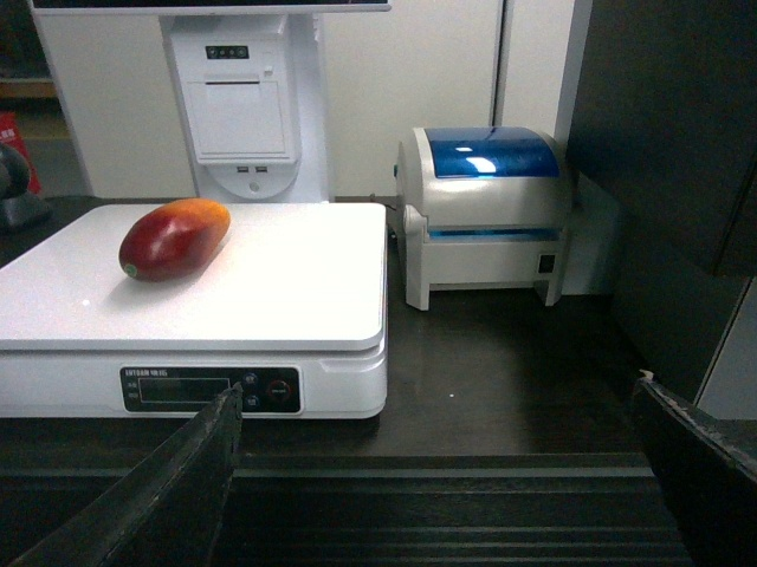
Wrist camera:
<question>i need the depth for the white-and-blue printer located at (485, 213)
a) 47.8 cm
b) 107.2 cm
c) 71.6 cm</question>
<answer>a</answer>
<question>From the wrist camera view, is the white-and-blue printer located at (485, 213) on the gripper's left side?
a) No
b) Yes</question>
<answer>a</answer>
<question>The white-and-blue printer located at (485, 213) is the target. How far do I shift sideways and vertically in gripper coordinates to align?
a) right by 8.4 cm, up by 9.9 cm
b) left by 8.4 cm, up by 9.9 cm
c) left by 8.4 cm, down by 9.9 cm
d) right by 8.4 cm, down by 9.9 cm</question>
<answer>d</answer>
